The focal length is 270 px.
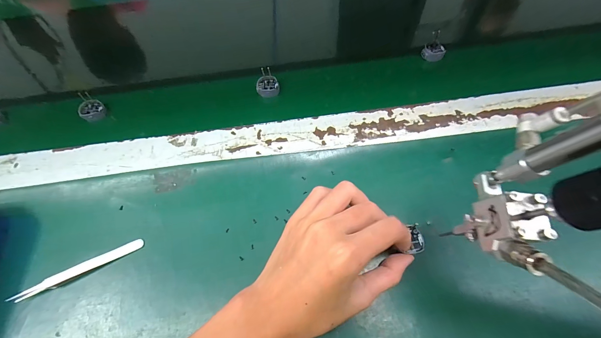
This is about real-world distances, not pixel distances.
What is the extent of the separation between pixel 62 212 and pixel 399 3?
761 mm

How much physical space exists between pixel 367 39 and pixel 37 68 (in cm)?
136.6

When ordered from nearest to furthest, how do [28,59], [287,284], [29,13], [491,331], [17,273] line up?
1. [287,284]
2. [491,331]
3. [17,273]
4. [29,13]
5. [28,59]

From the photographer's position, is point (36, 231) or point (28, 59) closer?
point (36, 231)

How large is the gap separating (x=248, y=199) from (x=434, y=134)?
21.4 centimetres

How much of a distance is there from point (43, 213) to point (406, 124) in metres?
0.403

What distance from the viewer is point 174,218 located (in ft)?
0.874

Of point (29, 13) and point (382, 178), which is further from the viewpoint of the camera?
point (29, 13)

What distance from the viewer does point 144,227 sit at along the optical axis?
10.51 inches

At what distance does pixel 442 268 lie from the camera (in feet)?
0.790

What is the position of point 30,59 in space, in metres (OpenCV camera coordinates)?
(-1.115, -0.452, 1.103)

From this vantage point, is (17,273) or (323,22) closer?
(17,273)

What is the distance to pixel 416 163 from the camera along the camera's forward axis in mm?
285

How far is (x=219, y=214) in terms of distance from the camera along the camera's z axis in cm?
26.5

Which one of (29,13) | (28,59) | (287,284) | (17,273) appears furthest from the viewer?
(28,59)

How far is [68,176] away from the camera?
29.8cm

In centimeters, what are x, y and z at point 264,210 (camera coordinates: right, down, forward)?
(-3.6, 4.1, 26.7)

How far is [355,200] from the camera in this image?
0.712 ft

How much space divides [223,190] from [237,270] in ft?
0.263

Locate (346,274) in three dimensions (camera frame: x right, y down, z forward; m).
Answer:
(0.029, 0.068, 0.172)

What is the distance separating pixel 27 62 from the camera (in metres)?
1.091

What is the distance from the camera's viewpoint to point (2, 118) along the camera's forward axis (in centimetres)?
37.0

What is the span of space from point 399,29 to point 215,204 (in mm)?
680
